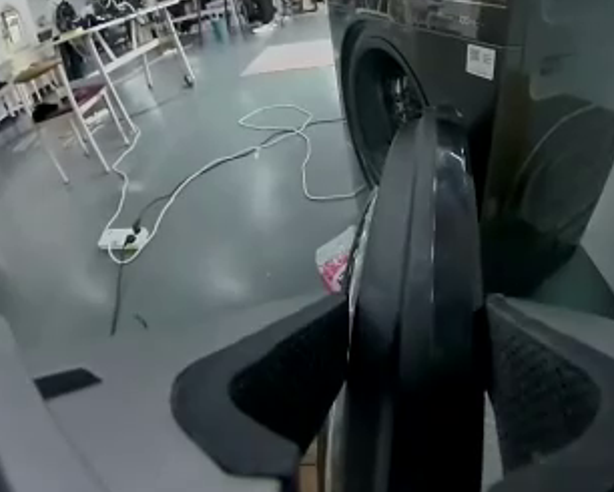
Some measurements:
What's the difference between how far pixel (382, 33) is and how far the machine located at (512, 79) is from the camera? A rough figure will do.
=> 0.2 m behind.
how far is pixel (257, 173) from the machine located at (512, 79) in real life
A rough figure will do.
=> Estimated: 1.3 m.
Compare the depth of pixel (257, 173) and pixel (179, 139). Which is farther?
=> Farther: pixel (179, 139)
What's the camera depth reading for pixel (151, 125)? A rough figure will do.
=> Somewhere near 2.1 m.
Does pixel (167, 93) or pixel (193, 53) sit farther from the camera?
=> Pixel (193, 53) is more distant.
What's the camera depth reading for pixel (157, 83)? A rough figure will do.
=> I'd estimate 2.9 m.
